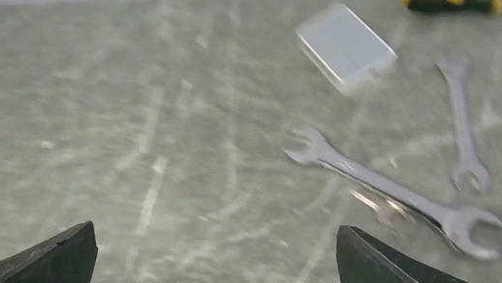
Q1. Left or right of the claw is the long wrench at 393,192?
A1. right

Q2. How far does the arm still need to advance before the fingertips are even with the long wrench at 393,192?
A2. 17.6 cm

